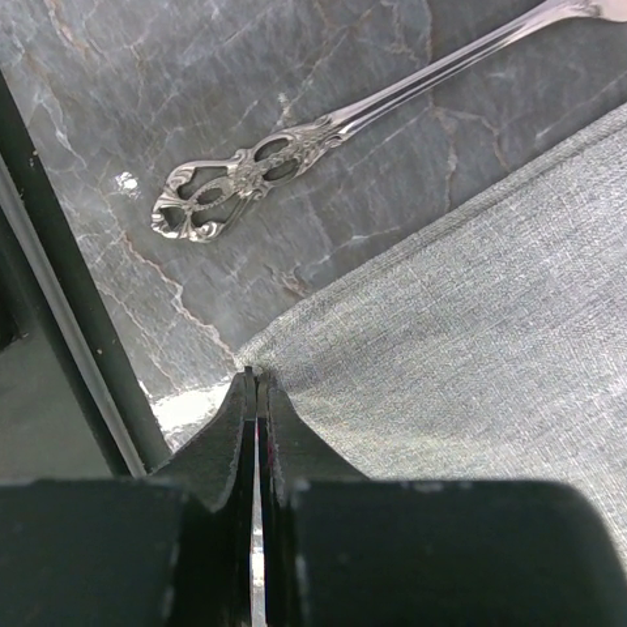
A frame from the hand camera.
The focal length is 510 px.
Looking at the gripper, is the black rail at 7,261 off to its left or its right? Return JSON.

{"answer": "left"}

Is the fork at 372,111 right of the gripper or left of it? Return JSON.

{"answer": "right"}

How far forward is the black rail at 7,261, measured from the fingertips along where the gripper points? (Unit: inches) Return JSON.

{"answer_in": 1.9}

